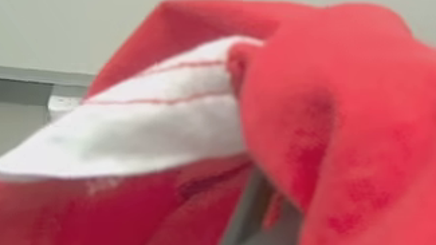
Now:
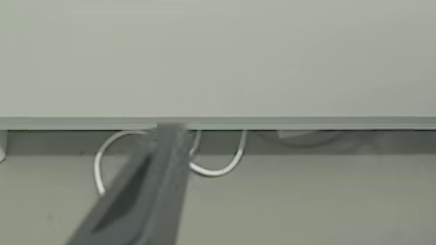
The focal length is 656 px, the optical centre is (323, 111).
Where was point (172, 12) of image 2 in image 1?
out of view
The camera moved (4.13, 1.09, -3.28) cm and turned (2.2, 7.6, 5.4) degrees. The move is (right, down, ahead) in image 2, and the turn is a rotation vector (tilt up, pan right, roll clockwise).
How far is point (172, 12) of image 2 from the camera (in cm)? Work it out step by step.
Match in image 1: out of view, so can't triangulate
Depth by eye ≈ 73.5 cm
